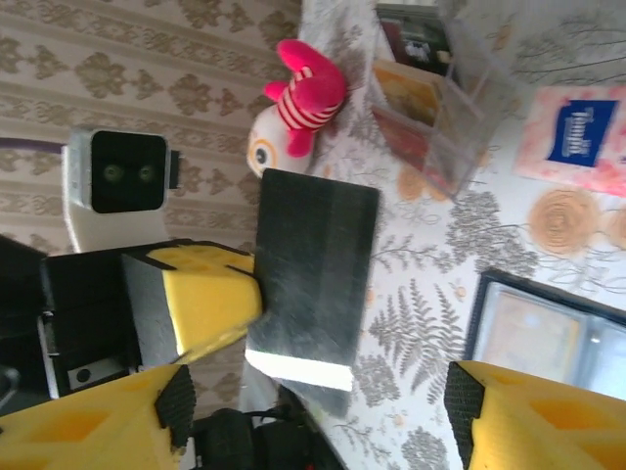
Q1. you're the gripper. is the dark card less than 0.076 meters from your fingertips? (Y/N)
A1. Y

